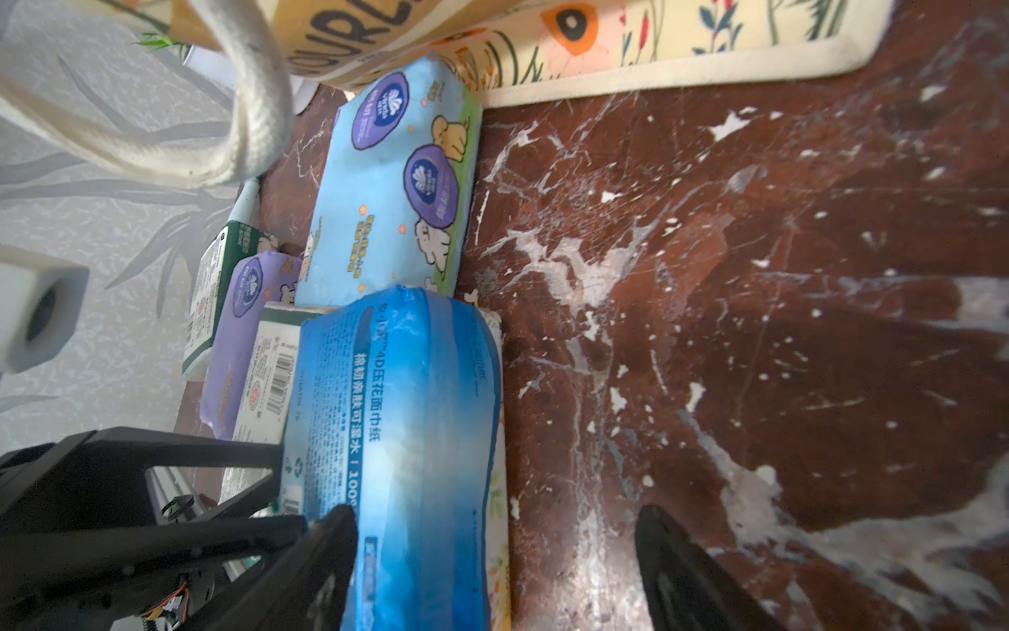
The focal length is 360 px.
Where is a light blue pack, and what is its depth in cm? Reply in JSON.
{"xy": [387, 235], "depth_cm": 17.7}
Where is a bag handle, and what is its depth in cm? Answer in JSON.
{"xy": [176, 167], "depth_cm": 12.7}
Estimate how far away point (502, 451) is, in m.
0.17
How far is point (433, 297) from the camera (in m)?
0.15
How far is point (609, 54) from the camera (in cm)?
17.9
